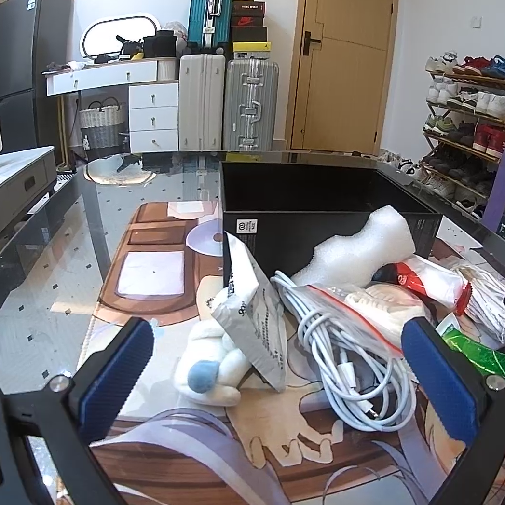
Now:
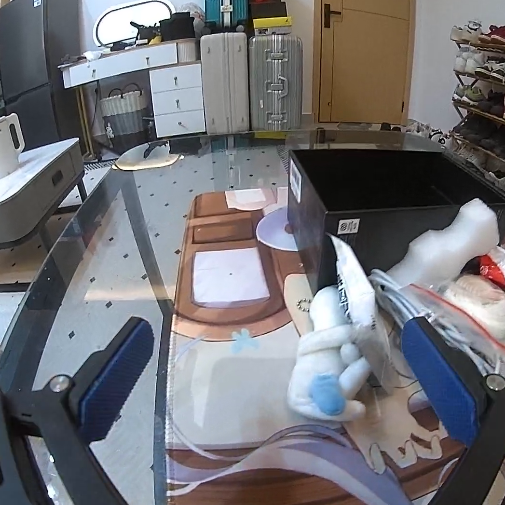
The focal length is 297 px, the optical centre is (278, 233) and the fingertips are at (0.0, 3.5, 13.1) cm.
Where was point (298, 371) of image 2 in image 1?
[186, 355]
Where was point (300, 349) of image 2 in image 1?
[191, 335]
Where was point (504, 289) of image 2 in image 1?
[424, 299]
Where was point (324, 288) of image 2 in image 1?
[226, 285]
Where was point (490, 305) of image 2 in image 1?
[396, 310]
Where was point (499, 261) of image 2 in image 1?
[419, 270]
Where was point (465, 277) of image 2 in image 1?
[378, 285]
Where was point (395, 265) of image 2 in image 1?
[302, 269]
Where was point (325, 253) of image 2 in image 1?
[226, 252]
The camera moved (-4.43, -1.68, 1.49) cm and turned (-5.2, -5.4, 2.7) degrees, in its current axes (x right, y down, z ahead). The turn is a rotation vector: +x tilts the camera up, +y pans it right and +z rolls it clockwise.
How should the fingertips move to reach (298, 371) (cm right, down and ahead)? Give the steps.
Match in image 1: (186, 355)
Lens distortion: too large to triangulate
Depth ≈ 14.3 cm
Right of the camera ≈ 1.0 cm
Down from the camera ≈ 7.2 cm
Offset = (right, down, depth) - fingertips = (1.0, 7.2, 14.3) - (0.0, 3.5, 13.1) = (1.0, 3.7, 1.2) cm
Between the fingers? no
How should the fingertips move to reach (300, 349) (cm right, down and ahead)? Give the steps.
Match in image 1: (191, 335)
Lens distortion: too large to triangulate
Depth ≈ 15.1 cm
Right of the camera ≈ 1.2 cm
Down from the camera ≈ 6.3 cm
Offset = (right, down, depth) - fingertips = (1.2, 6.3, 15.1) - (0.0, 3.5, 13.1) = (1.2, 2.8, 2.0) cm
Between the fingers? no
